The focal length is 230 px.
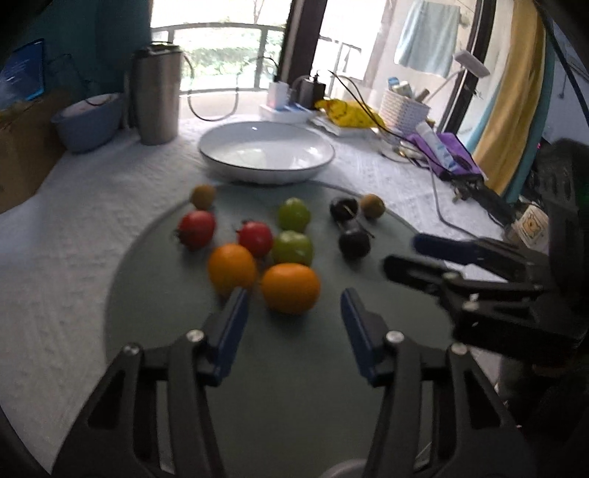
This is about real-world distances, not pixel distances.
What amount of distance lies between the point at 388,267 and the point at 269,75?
200.3 centimetres

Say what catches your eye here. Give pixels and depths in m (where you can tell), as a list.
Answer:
- steel tumbler (157, 93): 0.232 m
- empty white plate (266, 152): 0.296 m
- round grey mat (154, 294): 0.135 m
- blue bowl (88, 121)

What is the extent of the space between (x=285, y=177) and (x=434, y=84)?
170.9cm

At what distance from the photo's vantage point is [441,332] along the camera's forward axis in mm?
148

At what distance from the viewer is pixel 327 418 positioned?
99mm

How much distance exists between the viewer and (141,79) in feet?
0.670

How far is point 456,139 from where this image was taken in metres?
0.447

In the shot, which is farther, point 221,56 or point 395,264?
point 221,56

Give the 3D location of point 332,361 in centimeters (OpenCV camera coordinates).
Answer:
(2.6, 7.9, 12.7)

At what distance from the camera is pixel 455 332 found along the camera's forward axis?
0.073 meters

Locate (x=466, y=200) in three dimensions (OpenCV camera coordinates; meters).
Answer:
(0.331, -0.069, 0.330)

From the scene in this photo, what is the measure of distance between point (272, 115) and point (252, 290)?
14.29 inches

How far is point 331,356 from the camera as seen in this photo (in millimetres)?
129

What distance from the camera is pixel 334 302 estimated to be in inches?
6.21

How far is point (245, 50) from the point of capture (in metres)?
1.334

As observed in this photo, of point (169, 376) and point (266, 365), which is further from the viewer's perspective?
point (266, 365)

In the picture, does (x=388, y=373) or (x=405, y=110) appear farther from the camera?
(x=405, y=110)
